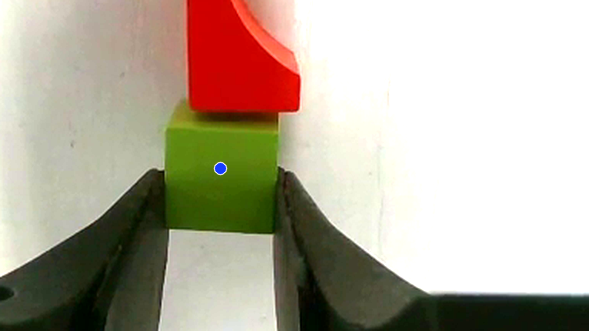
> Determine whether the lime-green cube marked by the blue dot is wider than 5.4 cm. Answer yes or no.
no
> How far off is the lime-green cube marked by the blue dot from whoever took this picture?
approximately 13.3 cm
